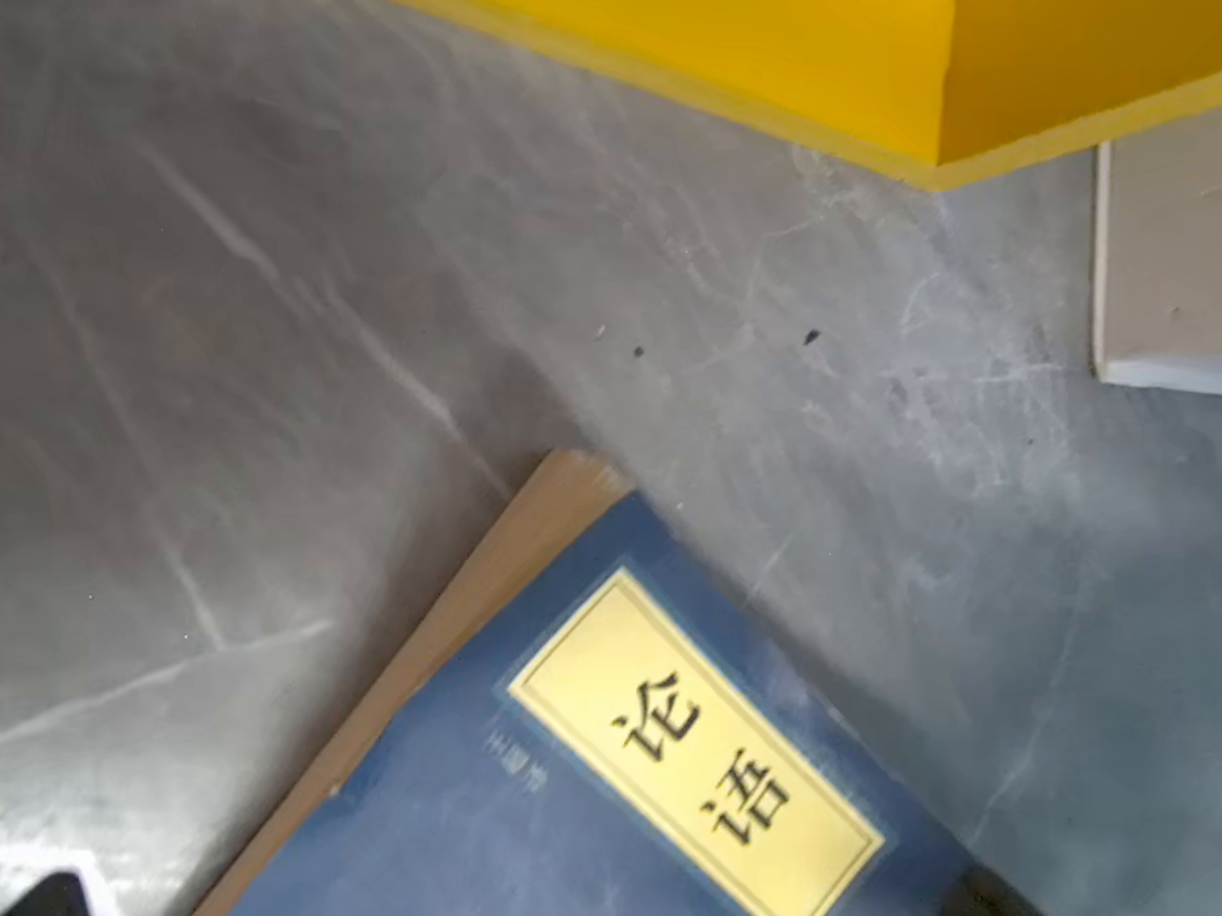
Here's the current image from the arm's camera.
<question>Would the yellow title label turn out too wide for fingers spreading to 2 centimeters? Write 1 for yes and 0 for no.</question>
<answer>1</answer>
<question>When the yellow title label is moved to the navy floor book, is the motion up or down in the image?</question>
<answer>Down</answer>
